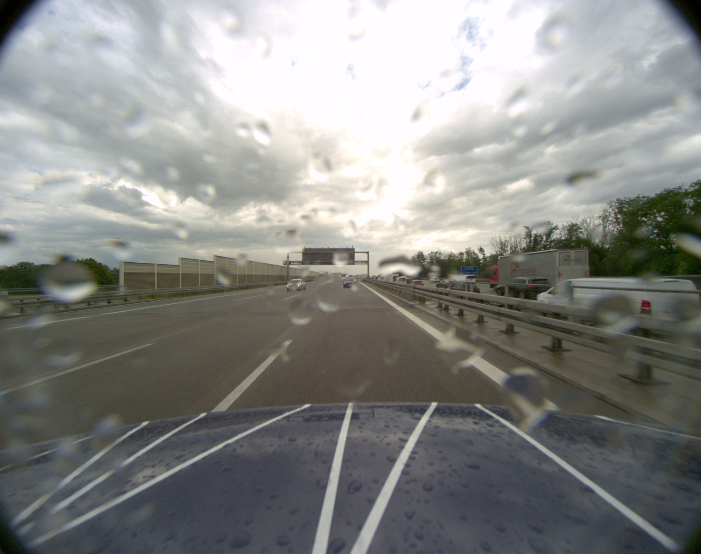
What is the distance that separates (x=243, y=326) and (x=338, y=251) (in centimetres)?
7156

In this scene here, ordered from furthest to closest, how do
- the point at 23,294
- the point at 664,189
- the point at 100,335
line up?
1. the point at 664,189
2. the point at 23,294
3. the point at 100,335

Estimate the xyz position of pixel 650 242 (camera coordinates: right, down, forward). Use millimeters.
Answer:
(49364, -6185, 40668)

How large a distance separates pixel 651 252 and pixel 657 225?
5.08 m

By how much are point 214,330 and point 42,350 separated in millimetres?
3903

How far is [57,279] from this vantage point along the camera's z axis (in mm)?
47384

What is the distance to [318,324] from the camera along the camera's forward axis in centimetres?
869

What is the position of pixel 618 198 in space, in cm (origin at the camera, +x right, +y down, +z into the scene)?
(6238, -1906, 5767)

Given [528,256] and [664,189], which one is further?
[664,189]

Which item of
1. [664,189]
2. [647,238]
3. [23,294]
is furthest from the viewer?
[664,189]

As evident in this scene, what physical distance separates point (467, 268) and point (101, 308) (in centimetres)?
6951

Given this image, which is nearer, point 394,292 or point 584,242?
point 394,292

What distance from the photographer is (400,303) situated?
45.4 feet

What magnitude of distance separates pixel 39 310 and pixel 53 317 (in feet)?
8.88

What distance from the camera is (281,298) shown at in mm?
20030

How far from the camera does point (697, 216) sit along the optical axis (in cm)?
2665

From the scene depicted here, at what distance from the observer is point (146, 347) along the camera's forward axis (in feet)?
21.1

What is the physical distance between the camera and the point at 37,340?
7.53 metres

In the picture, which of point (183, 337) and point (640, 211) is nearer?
point (183, 337)

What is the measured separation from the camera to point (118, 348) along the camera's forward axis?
6373 millimetres

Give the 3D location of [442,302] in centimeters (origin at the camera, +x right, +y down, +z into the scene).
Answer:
(345, 86, 932)

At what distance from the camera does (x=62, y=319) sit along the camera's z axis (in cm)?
1217

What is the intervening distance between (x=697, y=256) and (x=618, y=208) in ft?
131
